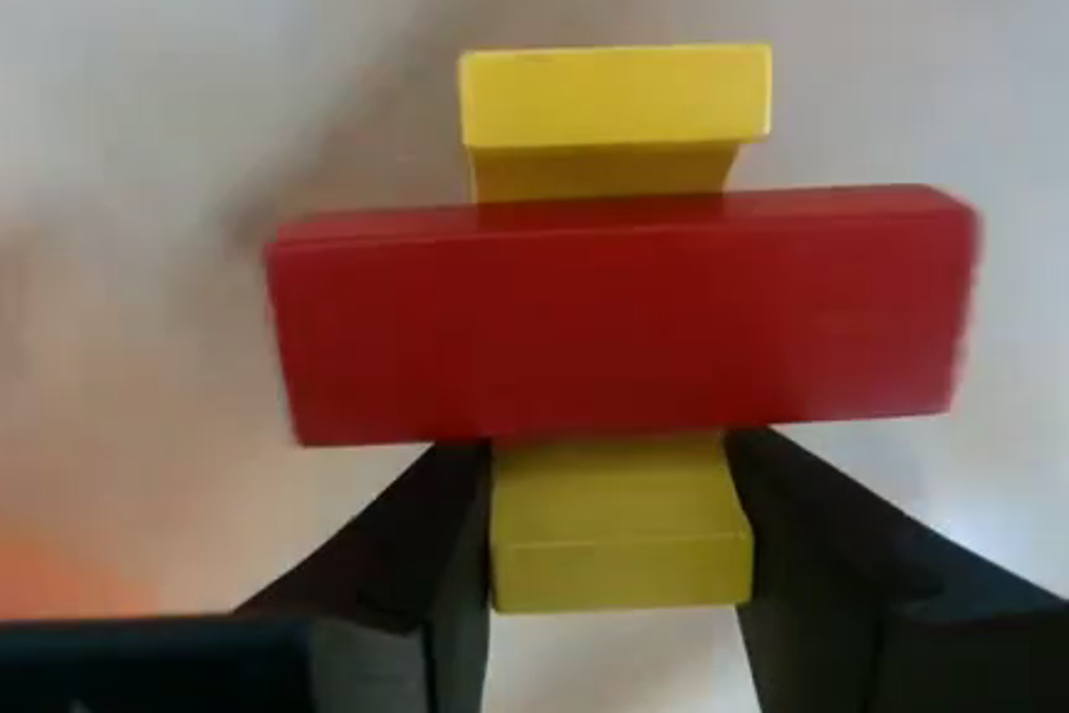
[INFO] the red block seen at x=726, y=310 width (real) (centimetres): 2.7
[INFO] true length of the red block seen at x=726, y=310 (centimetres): 7.6
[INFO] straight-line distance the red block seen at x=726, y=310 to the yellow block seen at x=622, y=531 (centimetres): 2.7
